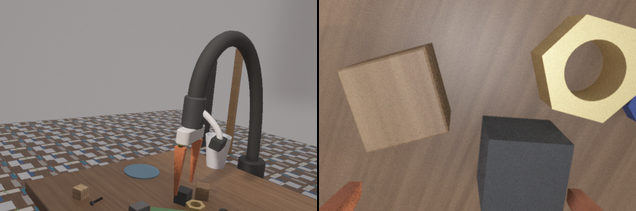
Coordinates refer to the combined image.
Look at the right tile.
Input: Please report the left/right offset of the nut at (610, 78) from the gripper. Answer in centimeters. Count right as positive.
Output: 6.3
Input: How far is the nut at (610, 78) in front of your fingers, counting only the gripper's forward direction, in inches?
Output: 0.5
